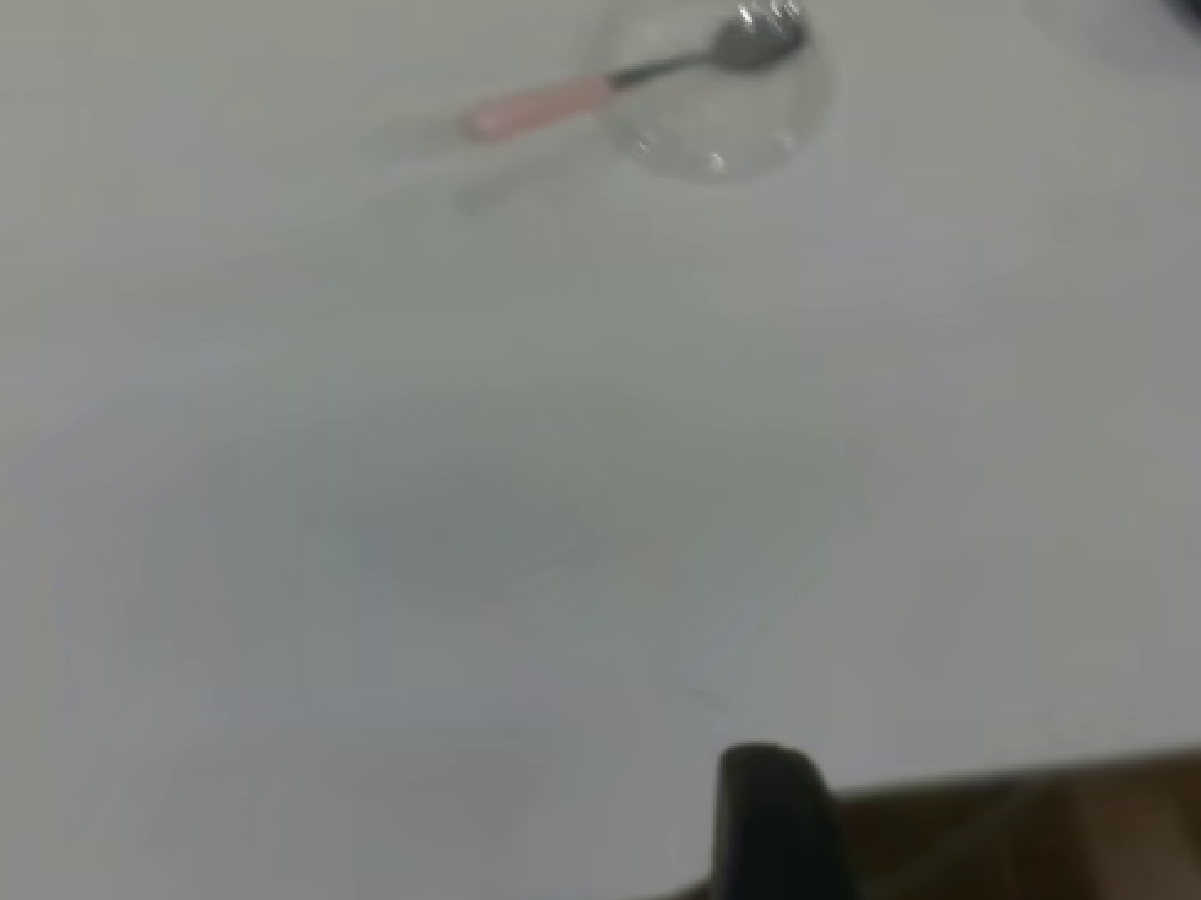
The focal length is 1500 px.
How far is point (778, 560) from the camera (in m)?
0.49
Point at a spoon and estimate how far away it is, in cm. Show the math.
Location: (765, 35)
Endpoints: (466, 133), (805, 20)
Apparent span = sqrt((805 - 466)^2 + (133 - 20)^2) = 357 px
Actual span: about 13.5 cm
Distance = focal length * actual span / apparent span = 1500 * 13.5 / 357 = 56.7 cm
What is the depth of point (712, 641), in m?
0.48
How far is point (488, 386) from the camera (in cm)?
51.6
